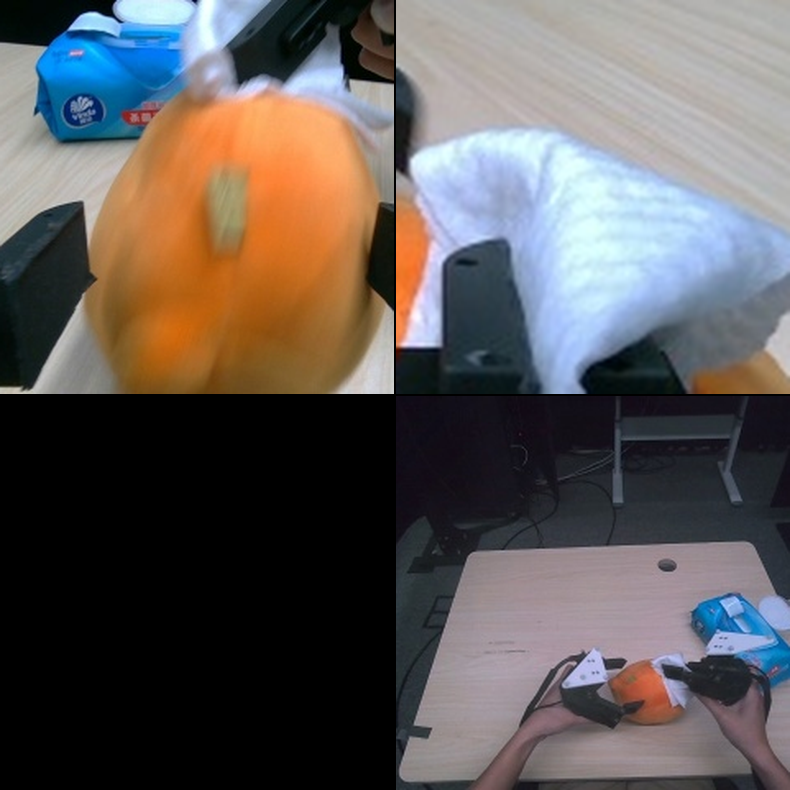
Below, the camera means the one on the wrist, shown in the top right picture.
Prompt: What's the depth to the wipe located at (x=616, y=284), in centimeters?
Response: 8.4 cm

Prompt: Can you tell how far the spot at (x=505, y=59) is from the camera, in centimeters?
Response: 36.7 cm

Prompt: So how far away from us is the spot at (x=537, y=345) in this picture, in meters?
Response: 0.083 m

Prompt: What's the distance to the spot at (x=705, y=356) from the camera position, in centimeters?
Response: 10.0 cm

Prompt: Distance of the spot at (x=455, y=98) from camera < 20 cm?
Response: No

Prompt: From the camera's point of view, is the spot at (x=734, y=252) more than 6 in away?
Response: No

